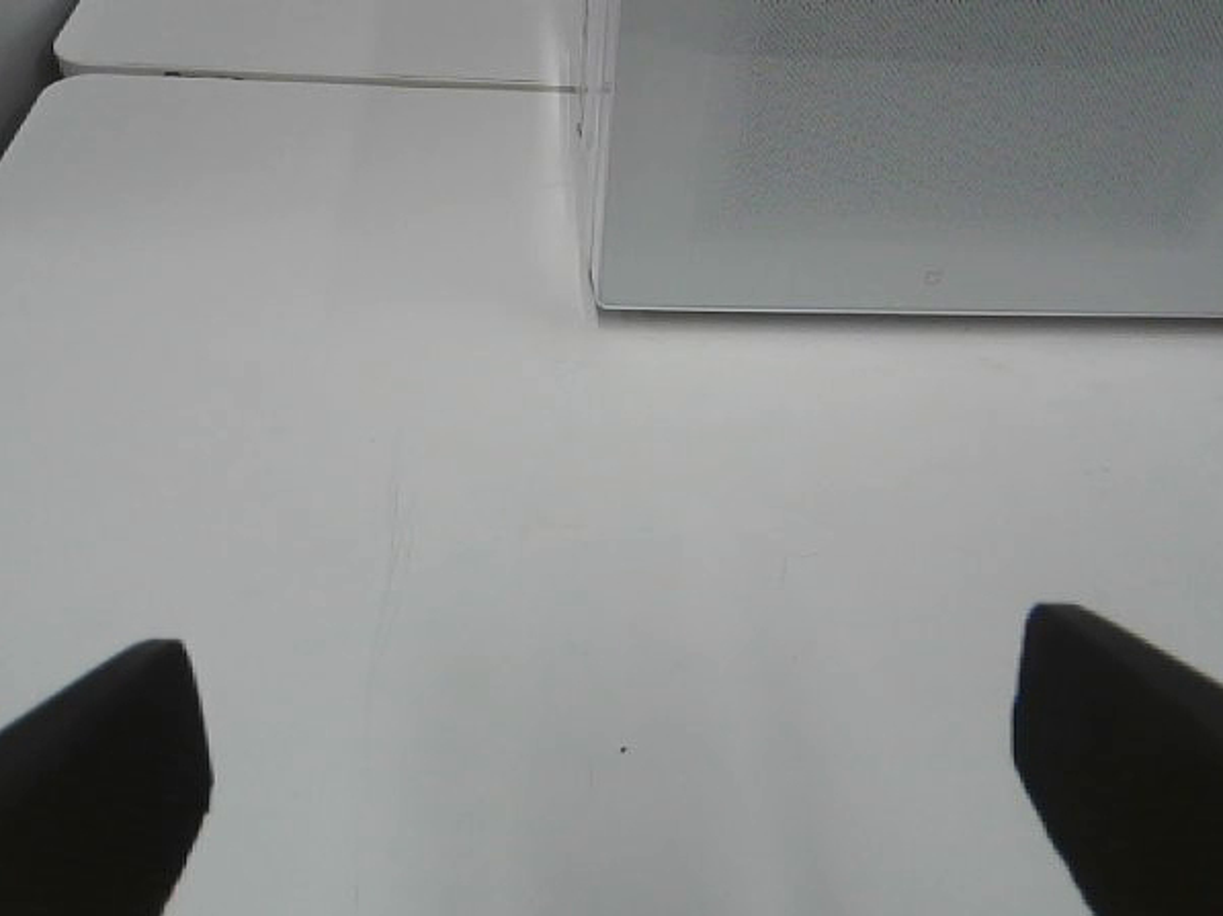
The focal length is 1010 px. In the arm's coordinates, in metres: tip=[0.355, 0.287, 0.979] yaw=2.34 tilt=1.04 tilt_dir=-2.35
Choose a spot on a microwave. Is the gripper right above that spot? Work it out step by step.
Microwave: pixel (929, 142)
Spot straight below the gripper: below the picture
Error right in the picture ~ 0.131 m
Error up in the picture ~ 0.325 m
Picture right, in the arm's axes = (cos(yaw), sin(yaw)) = (cos(2.34), sin(2.34)) = (-0.696, 0.718)
Picture up, in the arm's axes = (-sin(yaw), cos(yaw)) = (-0.718, -0.696)
Move = error right * picture right + error up * picture up = 0.131 * (-0.696, 0.718) + 0.325 * (-0.718, -0.696) = (-0.325, -0.132) m
New position = tip + move = (0.355, 0.287) + (-0.325, -0.132) = (0.030, 0.155) m
Length of the move = sqrt((-0.325)**2 + (-0.132)**2) = 0.351 m
Lined up (within 0.02 m)? 0.351 >= 0.02, so no
